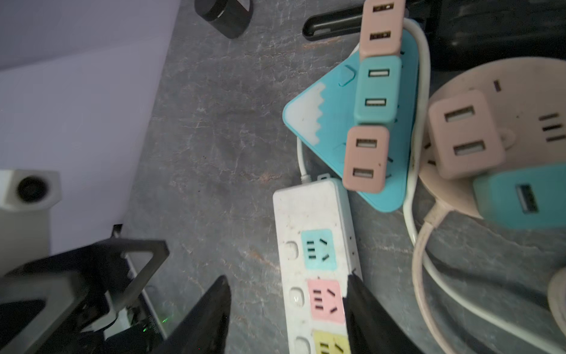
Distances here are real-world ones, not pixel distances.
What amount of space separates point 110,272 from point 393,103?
0.912 feet

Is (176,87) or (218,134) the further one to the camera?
(176,87)

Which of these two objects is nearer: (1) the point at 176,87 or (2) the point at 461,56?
(2) the point at 461,56

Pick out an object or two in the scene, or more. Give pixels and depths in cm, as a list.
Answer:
- teal mountain-shaped socket block (336, 116): 18.4 cm
- pink cube plug (366, 159): 13.2 cm

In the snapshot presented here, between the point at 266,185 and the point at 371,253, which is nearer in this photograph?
the point at 371,253

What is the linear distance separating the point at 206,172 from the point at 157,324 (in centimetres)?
31.8

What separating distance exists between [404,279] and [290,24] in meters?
0.308

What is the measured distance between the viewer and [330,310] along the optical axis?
0.182 meters

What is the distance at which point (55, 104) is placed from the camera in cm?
41.2

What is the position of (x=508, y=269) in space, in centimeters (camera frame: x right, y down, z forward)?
(16.0, 6.1, 14.3)

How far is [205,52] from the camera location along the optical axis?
0.389 meters

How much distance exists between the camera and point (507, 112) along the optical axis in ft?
0.431

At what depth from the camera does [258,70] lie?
0.992ft

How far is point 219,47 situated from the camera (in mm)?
362

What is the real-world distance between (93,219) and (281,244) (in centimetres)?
60.7

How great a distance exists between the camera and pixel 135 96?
1.608ft

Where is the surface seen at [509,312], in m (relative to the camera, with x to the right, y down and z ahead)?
(0.158, 0.089, 0.142)

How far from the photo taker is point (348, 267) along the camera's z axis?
0.175m
